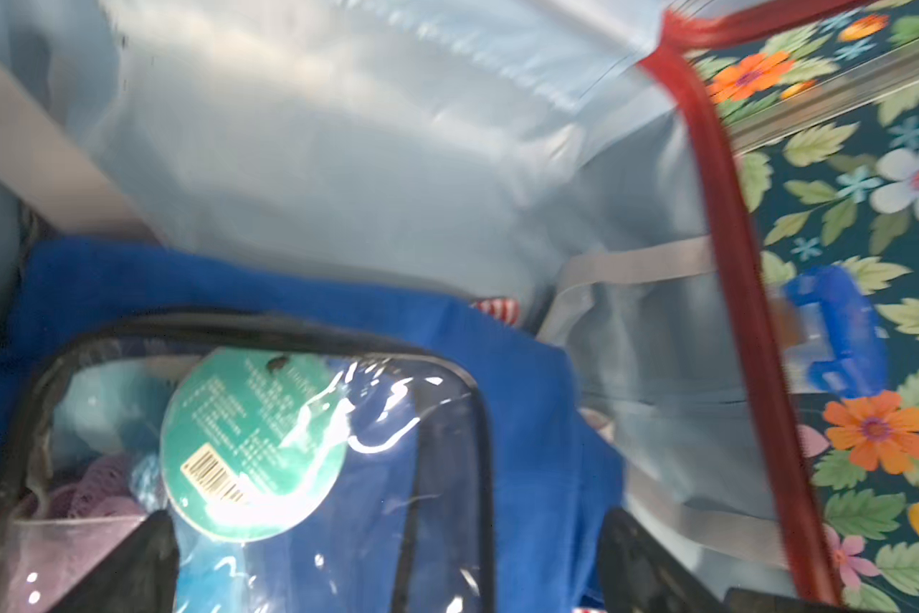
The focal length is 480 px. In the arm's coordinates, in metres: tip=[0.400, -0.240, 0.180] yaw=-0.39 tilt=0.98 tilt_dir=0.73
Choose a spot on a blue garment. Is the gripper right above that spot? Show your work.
Blue garment: pixel (93, 282)
Spot straight below the gripper: (259, 514)
Gap right in the picture ≈ -0.058 m
Gap up in the picture ≈ 0.067 m
Picture right, in the arm's axes = (cos(yaw), sin(yaw)) = (cos(-0.39), sin(-0.39)) = (0.925, -0.380)
Picture up, in the arm's axes = (-sin(yaw), cos(yaw)) = (0.380, 0.925)
Move = gap right × picture right + gap up × picture up = -0.058 × (0.925, -0.380) + 0.067 × (0.380, 0.925) = (-0.028, 0.084) m
New position = tip + move = (0.400, -0.240) + (-0.028, 0.084) = (0.372, -0.156) m
Length of the move = √((-0.028)² + 0.084²) = 0.089 m
Lined up (within 0.02 m)? 0.089 ≥ 0.02, so no
